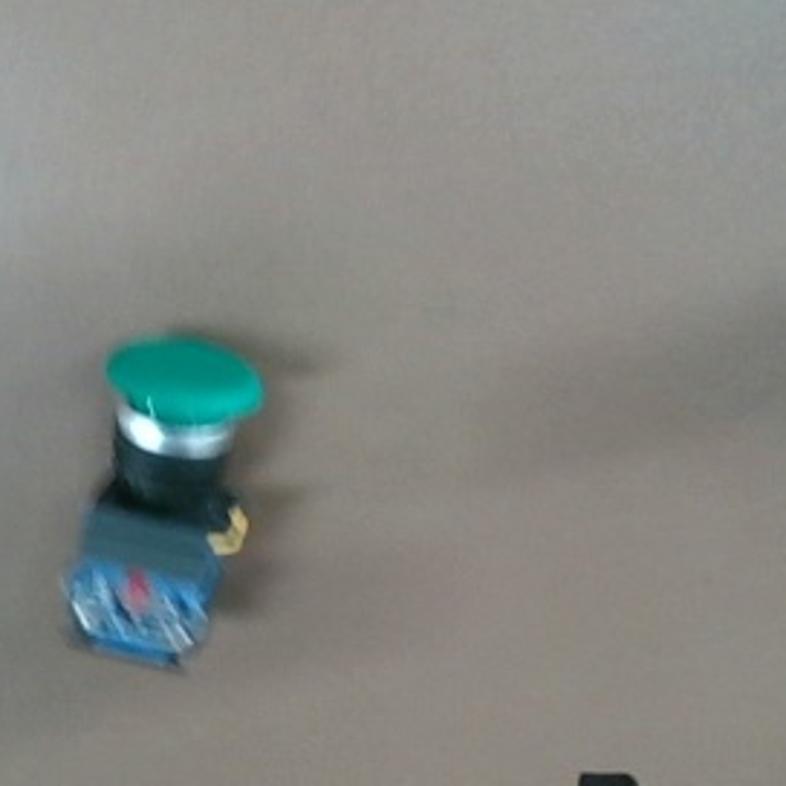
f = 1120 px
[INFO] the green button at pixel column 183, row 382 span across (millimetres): 36
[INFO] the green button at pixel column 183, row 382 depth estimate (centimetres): 26.8
